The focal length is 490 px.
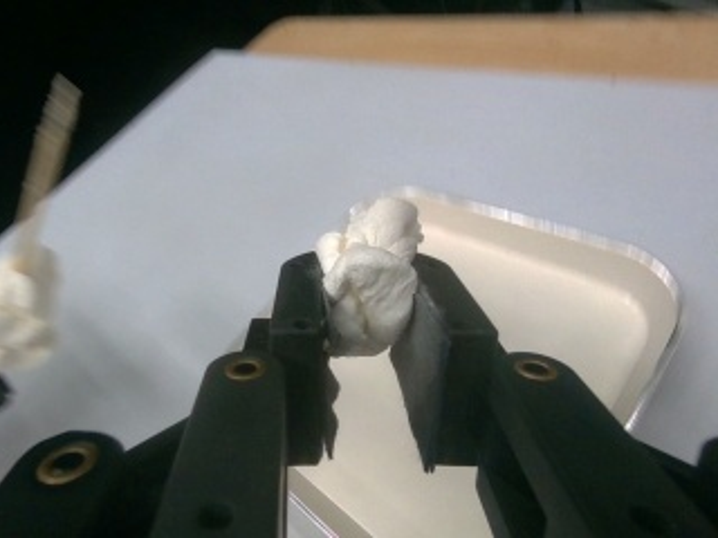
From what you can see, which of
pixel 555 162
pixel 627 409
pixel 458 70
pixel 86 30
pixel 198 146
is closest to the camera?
pixel 627 409

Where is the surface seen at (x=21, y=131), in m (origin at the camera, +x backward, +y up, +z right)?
(-0.782, 0.238, -0.580)

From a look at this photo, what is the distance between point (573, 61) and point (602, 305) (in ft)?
0.695

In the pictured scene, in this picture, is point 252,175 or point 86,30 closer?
point 252,175

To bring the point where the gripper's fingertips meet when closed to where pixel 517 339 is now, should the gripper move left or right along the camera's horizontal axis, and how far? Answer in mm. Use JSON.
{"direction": "right", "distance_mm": 66}

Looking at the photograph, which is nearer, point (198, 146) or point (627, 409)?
point (627, 409)

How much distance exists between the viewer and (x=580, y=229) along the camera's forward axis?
231mm

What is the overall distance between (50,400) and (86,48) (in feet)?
2.542

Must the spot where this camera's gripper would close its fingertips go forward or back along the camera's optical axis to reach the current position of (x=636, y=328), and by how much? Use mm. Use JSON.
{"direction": "forward", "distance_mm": 80}

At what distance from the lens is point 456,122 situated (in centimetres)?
30.9

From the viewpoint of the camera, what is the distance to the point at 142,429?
9.26 inches

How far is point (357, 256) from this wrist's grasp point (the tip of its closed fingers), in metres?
0.020

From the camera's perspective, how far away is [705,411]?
0.562ft

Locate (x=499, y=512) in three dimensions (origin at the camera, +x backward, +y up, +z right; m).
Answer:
(-0.071, -0.035, 0.020)

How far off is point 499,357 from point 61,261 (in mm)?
378

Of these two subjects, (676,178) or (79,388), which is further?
(79,388)

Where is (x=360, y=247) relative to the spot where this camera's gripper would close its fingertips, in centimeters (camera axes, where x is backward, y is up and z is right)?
(1.6, 1.1, 0.2)

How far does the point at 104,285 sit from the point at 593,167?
0.304 metres

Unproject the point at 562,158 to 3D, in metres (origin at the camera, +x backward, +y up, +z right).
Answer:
(-0.262, 0.057, 0.104)

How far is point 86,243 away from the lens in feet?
1.187

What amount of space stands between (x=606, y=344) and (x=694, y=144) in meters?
0.117

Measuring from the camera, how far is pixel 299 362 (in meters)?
0.076

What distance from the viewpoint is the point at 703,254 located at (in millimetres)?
206

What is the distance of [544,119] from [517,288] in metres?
0.118

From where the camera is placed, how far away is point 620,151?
0.829ft

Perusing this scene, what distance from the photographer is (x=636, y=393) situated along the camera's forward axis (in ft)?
0.543

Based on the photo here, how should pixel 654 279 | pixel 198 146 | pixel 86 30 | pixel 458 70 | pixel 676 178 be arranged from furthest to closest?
pixel 86 30 > pixel 198 146 > pixel 458 70 > pixel 676 178 > pixel 654 279
